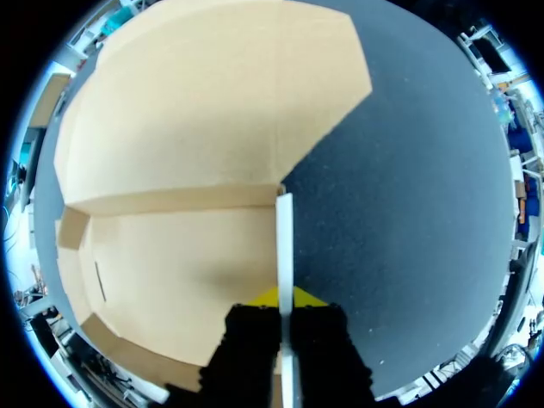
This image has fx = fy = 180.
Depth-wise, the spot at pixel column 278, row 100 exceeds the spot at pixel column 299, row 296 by 3 cm.
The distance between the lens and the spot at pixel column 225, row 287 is 10 cm.
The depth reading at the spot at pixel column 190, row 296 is 10 cm.
